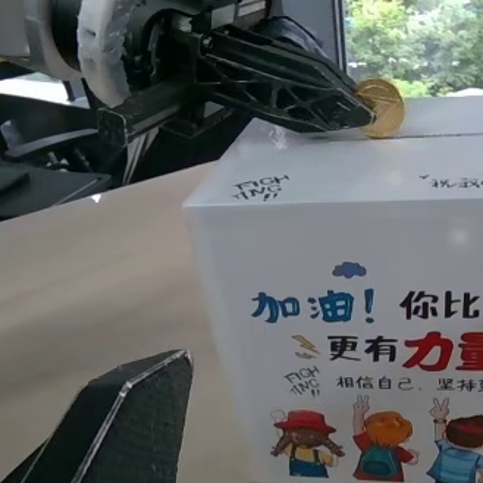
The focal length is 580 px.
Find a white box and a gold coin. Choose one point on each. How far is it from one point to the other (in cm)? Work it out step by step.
White box: at (414, 269), depth ≈ 19.9 cm
Gold coin: at (379, 93), depth ≈ 23.1 cm
Offset across the image ≈ 7.4 cm
Depth offset = 23.1 − 19.9 = 3.2 cm
Distance = √(offset across the image² + depth offset²) = √(7.4² + 3.2²) = 8.1 cm
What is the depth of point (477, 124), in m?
0.234
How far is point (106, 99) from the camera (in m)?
0.244
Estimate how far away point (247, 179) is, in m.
0.213
